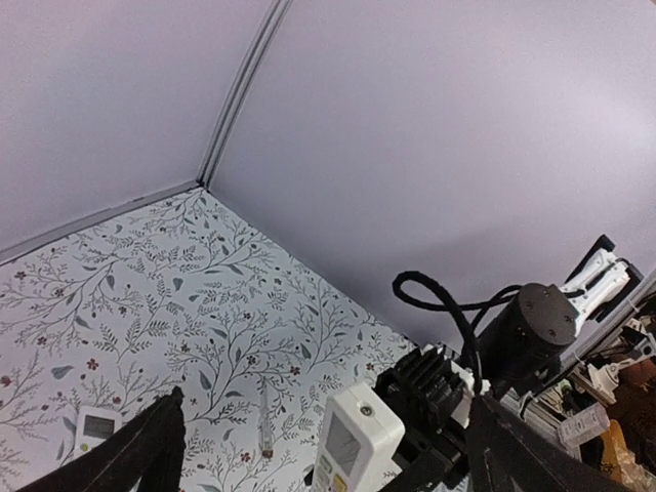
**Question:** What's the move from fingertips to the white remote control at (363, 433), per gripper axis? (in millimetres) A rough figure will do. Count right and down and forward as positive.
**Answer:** [15, 40, 20]

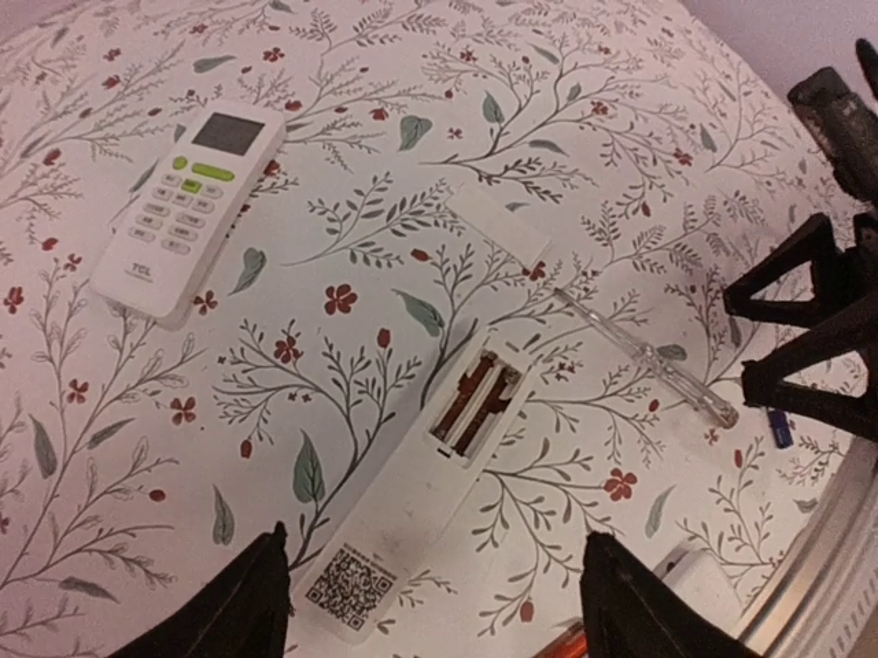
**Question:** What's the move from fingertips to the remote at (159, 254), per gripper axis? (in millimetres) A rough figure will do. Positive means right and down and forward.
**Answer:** [-136, -31, 134]

